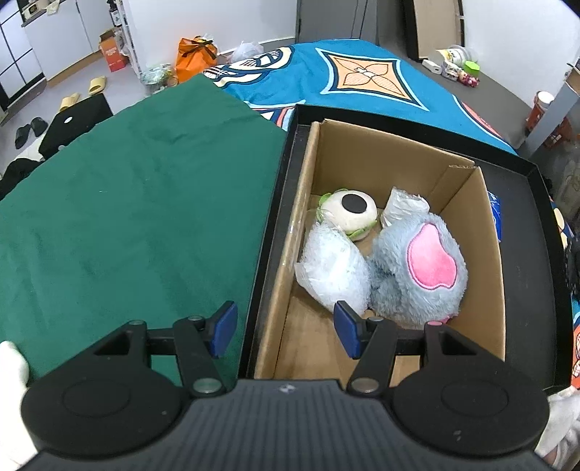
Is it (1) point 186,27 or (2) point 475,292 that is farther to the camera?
(1) point 186,27

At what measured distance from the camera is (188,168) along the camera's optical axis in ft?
1.002

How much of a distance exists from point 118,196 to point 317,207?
241mm

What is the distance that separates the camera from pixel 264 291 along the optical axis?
225 millimetres

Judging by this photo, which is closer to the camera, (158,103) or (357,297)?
(357,297)

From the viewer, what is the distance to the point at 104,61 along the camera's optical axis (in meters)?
1.371

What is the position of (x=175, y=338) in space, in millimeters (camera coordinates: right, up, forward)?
(-37, -33, 82)

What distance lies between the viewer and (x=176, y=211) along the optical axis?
27.7 cm

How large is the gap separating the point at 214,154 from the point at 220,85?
0.171m

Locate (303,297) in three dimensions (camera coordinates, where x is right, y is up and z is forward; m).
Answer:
(0.015, -0.046, 0.220)

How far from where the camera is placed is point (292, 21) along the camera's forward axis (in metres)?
1.184

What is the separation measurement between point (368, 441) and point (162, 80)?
1309 millimetres

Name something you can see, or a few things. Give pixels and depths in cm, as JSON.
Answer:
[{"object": "cardboard box", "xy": [486, 232], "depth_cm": 16.2}]

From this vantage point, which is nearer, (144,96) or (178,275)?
(178,275)

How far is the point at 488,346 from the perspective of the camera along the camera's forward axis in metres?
0.130

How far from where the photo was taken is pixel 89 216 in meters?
0.274

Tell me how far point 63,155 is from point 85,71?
6.429 ft

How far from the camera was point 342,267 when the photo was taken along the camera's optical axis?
7.43 inches
